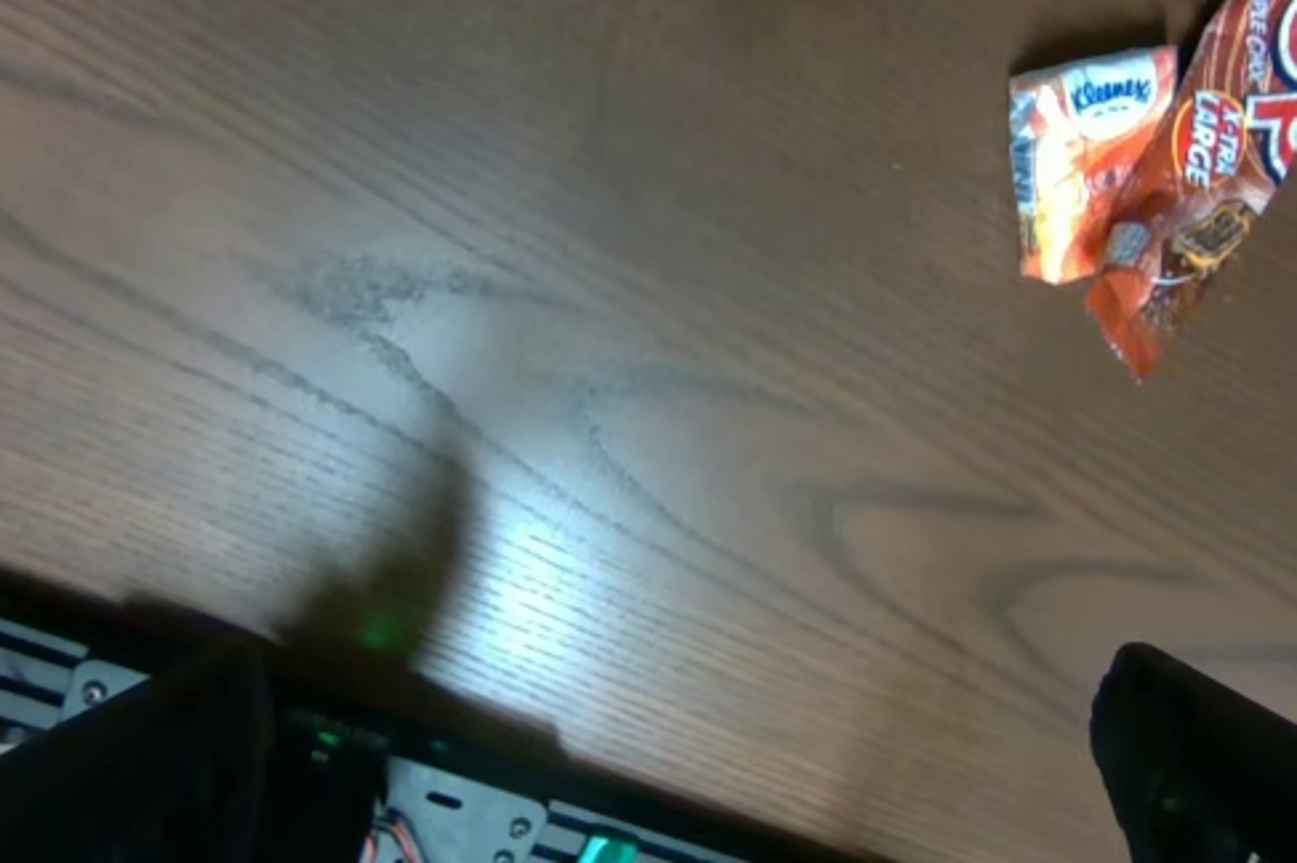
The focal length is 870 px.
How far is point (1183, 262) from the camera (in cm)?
30.6
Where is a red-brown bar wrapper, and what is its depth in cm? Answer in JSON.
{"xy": [1210, 174], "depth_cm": 29.6}
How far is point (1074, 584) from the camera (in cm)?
39.1
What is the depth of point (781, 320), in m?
0.341
